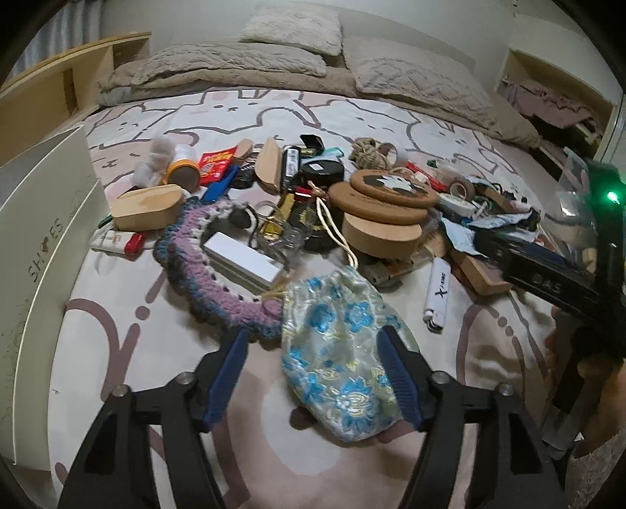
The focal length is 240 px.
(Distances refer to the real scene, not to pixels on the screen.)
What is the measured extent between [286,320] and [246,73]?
0.790 meters

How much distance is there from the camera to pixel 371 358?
0.142 m

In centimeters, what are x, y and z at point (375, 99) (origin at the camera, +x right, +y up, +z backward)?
(22.7, 58.1, -65.8)

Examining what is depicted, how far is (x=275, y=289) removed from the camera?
6.77 inches

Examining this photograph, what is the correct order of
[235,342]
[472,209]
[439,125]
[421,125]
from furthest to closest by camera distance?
[439,125] > [421,125] > [472,209] > [235,342]

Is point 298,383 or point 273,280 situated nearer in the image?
point 298,383

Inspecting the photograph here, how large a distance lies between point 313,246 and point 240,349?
0.129 metres

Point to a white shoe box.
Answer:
[39,235]

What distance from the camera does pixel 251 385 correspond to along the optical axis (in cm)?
13.6

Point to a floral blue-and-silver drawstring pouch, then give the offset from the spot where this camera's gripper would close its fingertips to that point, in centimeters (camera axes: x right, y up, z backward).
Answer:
(336, 352), offset (1.6, -1.6, -0.7)

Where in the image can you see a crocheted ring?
(187, 250)

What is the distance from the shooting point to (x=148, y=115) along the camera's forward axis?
0.424m

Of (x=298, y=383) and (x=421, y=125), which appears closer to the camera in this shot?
(x=298, y=383)

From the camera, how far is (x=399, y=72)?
59.3 centimetres

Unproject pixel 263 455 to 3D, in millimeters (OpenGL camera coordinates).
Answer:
(-28, -112, -108)

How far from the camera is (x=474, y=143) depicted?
1.829 ft

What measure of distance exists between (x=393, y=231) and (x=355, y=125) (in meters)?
0.382

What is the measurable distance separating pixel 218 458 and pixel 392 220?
0.211m

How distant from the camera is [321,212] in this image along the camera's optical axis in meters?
0.213

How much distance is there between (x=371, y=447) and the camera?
0.116 metres
